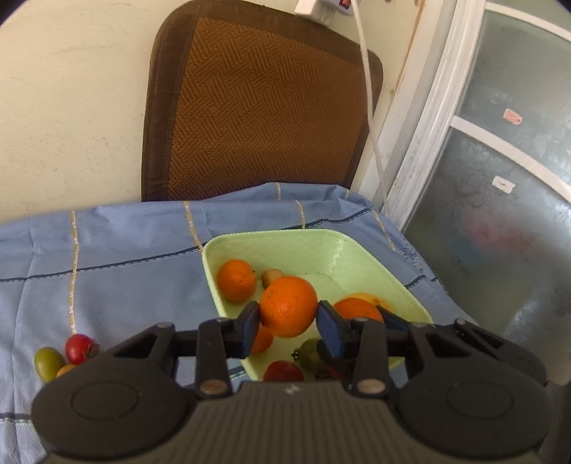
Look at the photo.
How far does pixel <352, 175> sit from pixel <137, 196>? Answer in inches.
15.2 in
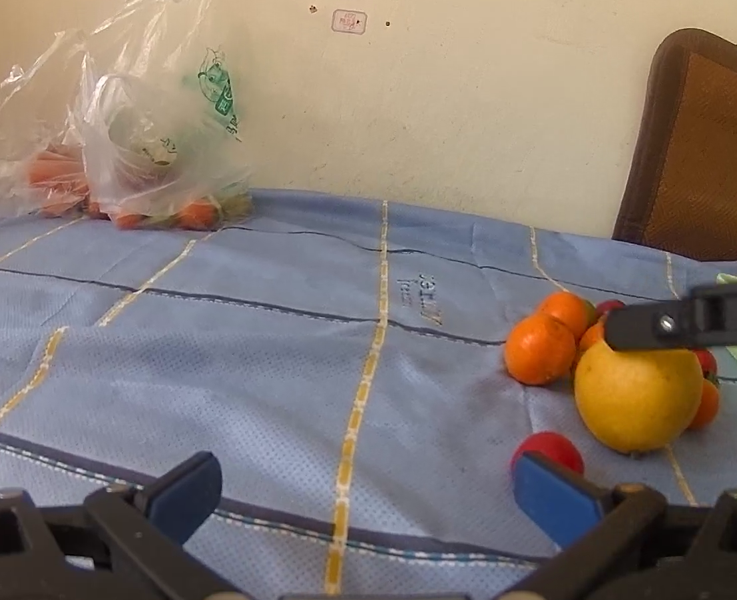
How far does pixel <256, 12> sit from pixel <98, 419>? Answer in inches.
17.4 in
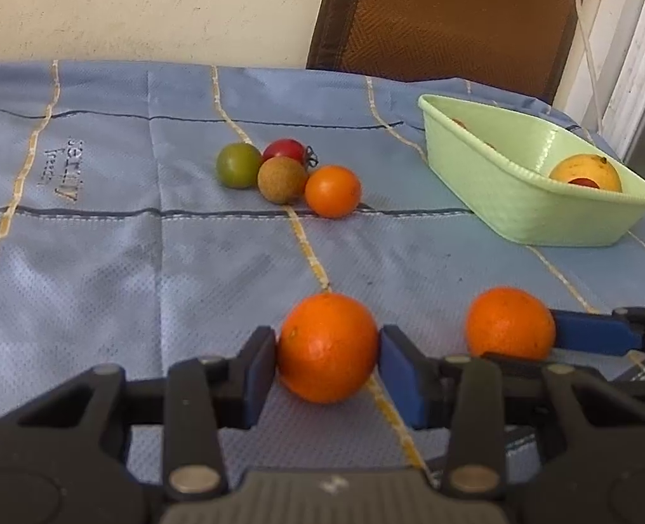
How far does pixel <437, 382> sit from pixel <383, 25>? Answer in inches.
17.6 in
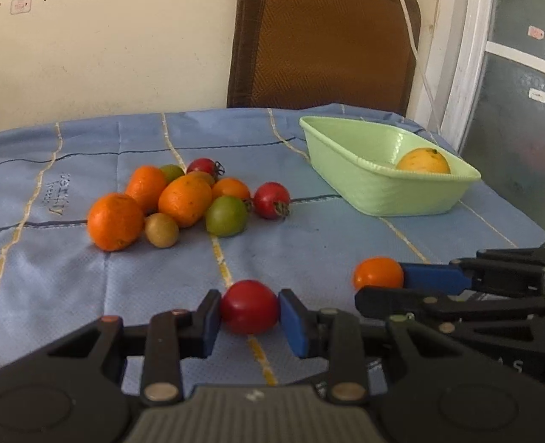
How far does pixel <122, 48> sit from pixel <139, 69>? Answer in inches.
1.7 in
